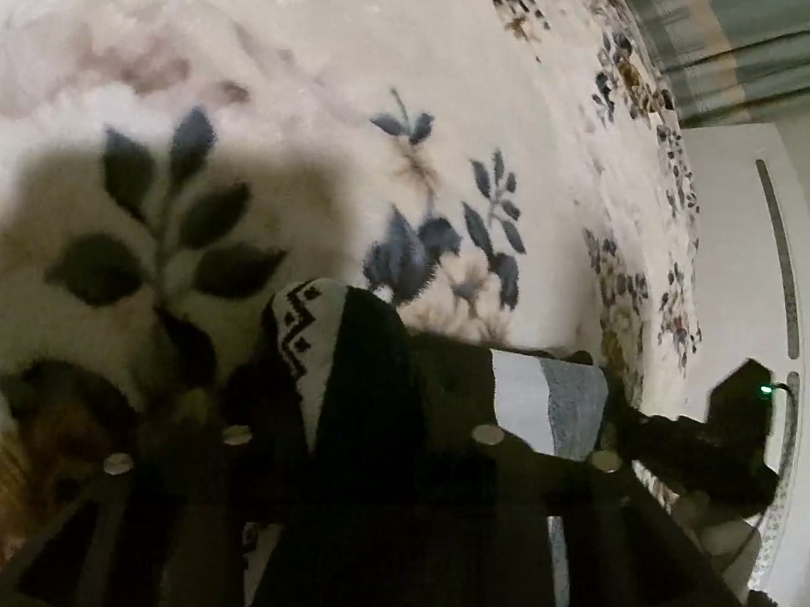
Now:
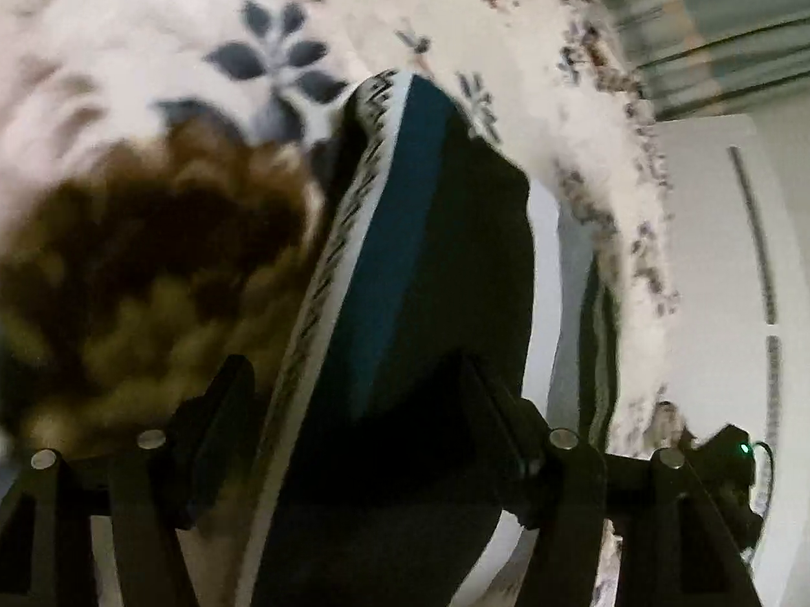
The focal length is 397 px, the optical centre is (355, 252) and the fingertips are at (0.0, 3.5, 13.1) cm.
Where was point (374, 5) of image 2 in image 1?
[339, 80]
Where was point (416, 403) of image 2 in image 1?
out of view
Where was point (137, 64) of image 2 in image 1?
out of view
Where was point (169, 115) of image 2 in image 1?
[9, 402]
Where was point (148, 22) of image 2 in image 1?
out of view
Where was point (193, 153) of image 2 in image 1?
[57, 451]
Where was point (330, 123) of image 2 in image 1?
[252, 337]
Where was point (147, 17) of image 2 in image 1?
out of view
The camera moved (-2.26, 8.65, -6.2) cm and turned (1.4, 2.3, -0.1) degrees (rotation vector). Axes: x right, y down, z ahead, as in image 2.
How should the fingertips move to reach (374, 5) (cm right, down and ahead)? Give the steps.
In image 1: (339, 80)
Lens distortion: too large to triangulate
Depth by eye ≈ 21.0 cm
Right of the camera ≈ 1.2 cm
Down from the camera ≈ -15.3 cm
From the fingertips = (right, down, depth) - fingertips = (1.2, -15.3, 21.0) - (0.0, 3.5, 13.1) = (1.2, -18.8, 7.9) cm
Between the fingers? no
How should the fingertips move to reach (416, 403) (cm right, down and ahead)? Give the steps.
In image 1: out of view, so can't triangulate
Depth by eye ≈ 11.4 cm
Right of the camera ≈ 1.9 cm
Down from the camera ≈ 4.6 cm
From the fingertips = (right, down, depth) - fingertips = (1.9, 4.6, 11.4) - (0.0, 3.5, 13.1) = (1.9, 1.1, -1.7) cm
Between the fingers? yes
